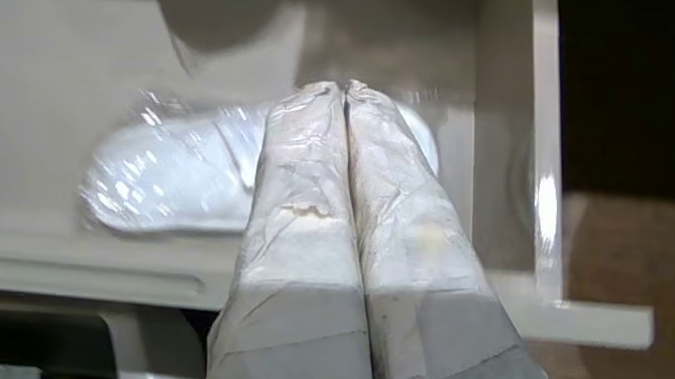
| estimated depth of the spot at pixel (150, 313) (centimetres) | 65.1 |
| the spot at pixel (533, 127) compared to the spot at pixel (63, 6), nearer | spot at pixel (533, 127) |
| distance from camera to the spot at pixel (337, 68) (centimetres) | 55.8 |
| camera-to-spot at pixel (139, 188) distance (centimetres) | 49.9 |
